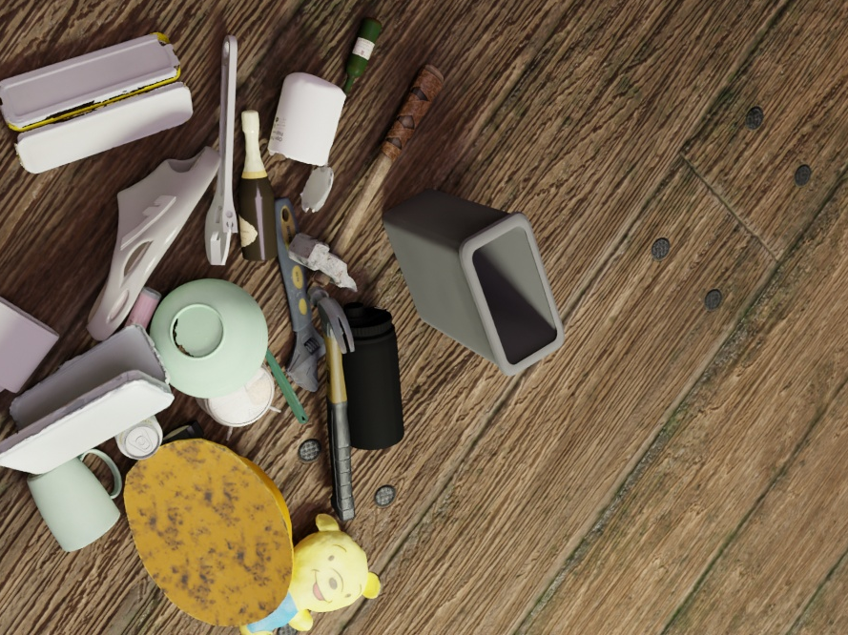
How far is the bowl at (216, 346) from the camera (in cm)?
106.6
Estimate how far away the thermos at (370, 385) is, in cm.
119.3
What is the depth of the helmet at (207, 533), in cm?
114.5
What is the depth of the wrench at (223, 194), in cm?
106.1
